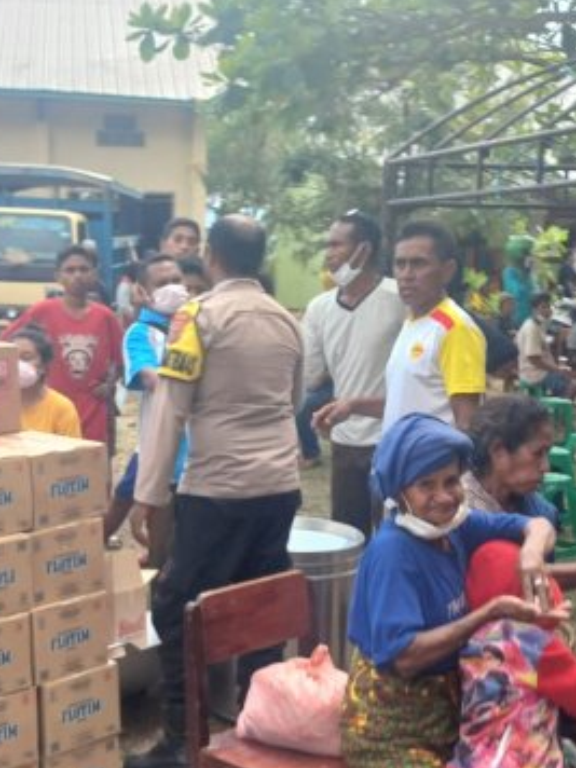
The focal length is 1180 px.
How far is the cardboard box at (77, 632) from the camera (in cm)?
381.2
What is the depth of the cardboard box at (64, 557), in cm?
380.1
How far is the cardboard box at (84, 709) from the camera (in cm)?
384.4
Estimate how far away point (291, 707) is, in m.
3.012
